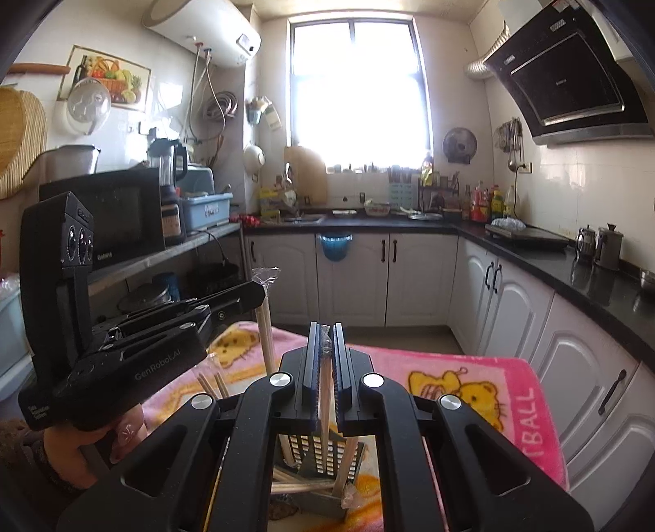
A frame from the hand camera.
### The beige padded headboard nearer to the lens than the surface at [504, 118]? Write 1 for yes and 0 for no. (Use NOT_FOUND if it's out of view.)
NOT_FOUND

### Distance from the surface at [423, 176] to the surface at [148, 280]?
Best guess: 1.88 meters.

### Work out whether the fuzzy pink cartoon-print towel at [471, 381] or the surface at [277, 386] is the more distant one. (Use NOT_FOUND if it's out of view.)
That would be the fuzzy pink cartoon-print towel at [471, 381].

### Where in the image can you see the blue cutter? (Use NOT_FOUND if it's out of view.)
NOT_FOUND

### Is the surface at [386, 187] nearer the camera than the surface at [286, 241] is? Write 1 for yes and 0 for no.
0

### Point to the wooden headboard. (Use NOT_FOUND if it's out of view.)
NOT_FOUND

